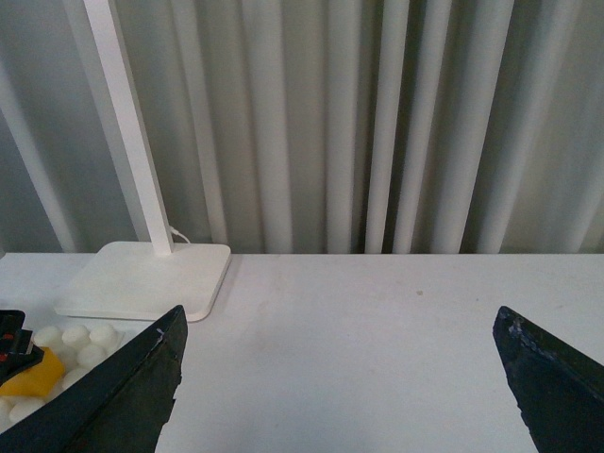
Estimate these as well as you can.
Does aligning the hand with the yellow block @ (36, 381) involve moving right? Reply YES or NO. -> NO.
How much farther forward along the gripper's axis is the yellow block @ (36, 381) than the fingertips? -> About 15.1 centimetres.
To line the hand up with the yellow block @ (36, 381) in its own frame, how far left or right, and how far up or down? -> Left: 25.4 centimetres, then down: 22.3 centimetres.
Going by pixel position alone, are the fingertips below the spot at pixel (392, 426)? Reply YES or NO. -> NO.
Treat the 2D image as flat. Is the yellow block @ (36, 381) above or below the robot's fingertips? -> Below.
